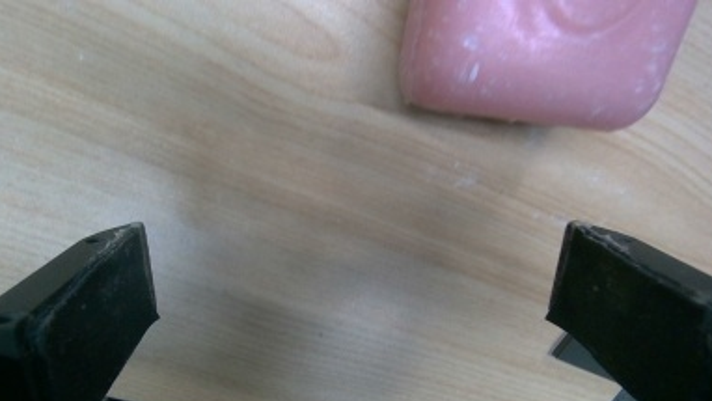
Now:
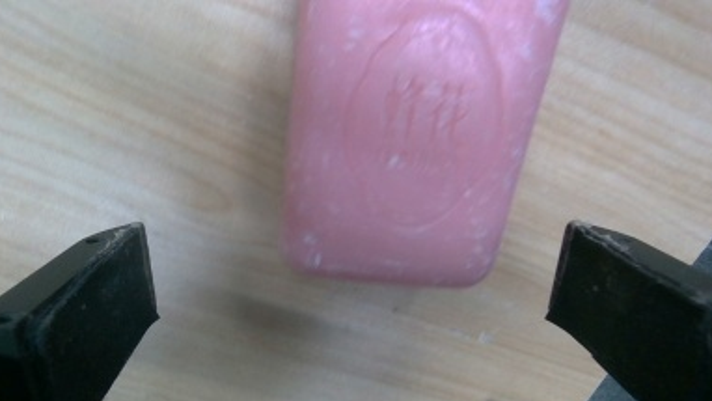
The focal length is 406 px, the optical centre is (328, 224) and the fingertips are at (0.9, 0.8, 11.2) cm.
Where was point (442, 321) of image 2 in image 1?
[550, 208]
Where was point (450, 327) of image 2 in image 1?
[556, 215]
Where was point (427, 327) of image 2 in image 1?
[533, 213]
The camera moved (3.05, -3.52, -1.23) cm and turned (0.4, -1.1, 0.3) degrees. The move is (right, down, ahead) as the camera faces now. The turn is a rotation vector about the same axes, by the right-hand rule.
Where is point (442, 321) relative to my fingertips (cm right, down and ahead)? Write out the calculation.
Match in image 1: (550, 208)
Lens distortion: small
With the camera's turn undone = (550, 208) rotated by (-0.4, 1.1, -0.3) degrees = (560, 209)
Shift in x = 560 - 442 = 118 px
Pixels from centre = 560 - 328 = 232 px
Depth = (focal length * move right - pixels from centre * move ahead) / shift = (406 * 3.05 - 232 * (-1.23)) / 118 = (1238.3 - (-285.36)) / 118 = 1523.66 / 118 = 12.9 cm
Right of the camera = (x - centre x) * depth / focal length = (442 - 328) * 12.9 / 406 = 3.6 cm
Down from the camera = (y - centre y) * depth / focal length = (321 - 224) * 12.9 / 406 = 3.1 cm
From the fingertips = (right, down, depth) - fingertips = (3.6, 3.1, 12.9) - (0.9, 0.8, 11.2) = (2.7, 2.3, 1.7) cm
Between the fingers? no
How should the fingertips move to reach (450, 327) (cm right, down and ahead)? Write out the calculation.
Match in image 1: (556, 215)
Lens distortion: small
With the camera's turn undone = (556, 215) rotated by (-0.4, 1.1, -0.3) degrees = (566, 217)
Shift in x = 566 - 450 = 116 px
Pixels from centre = 566 - 328 = 238 px
Depth = (focal length * move right - pixels from centre * move ahead) / shift = (406 * 3.05 - 238 * (-1.23)) / 116 = (1238.3 - (-292.74)) / 116 = 1531.04 / 116 = 13.2 cm
Right of the camera = (x - centre x) * depth / focal length = (450 - 328) * 13.2 / 406 = 4.0 cm
Down from the camera = (y - centre y) * depth / focal length = (327 - 224) * 13.2 / 406 = 3.3 cm
From the fingertips = (right, down, depth) - fingertips = (4.0, 3.3, 13.2) - (0.9, 0.8, 11.2) = (3.1, 2.5, 2.0) cm
Between the fingers? no
